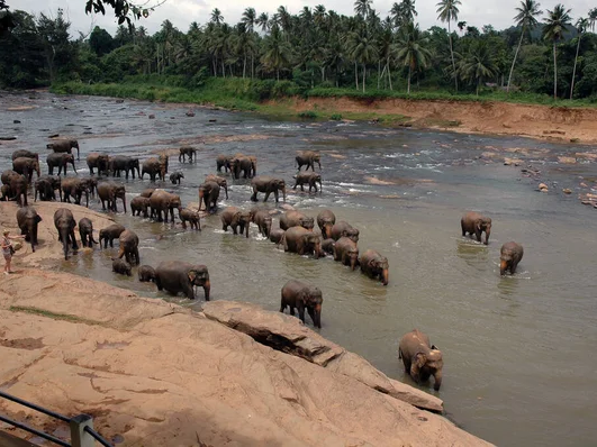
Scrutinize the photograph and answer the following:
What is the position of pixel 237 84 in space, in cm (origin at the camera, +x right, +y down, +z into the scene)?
(-769, -1759, 7690)

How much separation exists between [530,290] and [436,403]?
6.97 m

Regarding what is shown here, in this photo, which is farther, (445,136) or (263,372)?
(445,136)

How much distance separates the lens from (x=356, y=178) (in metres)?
30.7

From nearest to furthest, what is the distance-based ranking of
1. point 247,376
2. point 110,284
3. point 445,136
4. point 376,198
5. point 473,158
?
point 247,376 < point 110,284 < point 376,198 < point 473,158 < point 445,136

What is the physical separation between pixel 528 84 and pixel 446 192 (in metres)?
36.8

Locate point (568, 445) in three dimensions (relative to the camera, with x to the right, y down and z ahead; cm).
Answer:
(395, 325, 888)

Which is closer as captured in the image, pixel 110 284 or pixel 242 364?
pixel 242 364

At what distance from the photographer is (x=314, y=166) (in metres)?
33.7

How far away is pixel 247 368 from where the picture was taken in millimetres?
8658

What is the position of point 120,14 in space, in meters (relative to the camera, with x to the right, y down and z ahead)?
(-1.84, -2.18, 6.30)

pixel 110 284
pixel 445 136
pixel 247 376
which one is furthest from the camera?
pixel 445 136

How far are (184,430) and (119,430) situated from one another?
73 cm

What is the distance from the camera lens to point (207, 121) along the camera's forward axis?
187 ft

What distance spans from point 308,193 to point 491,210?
303 inches

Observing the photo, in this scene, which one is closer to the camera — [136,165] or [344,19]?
[136,165]

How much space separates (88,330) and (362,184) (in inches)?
815

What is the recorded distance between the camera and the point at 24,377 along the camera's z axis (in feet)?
26.4

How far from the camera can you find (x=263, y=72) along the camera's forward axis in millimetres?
79763

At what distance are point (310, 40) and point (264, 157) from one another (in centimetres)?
4076

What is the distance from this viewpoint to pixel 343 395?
863 centimetres

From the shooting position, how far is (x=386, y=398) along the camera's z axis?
8.91 meters

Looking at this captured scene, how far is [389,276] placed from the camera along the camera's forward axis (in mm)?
15876
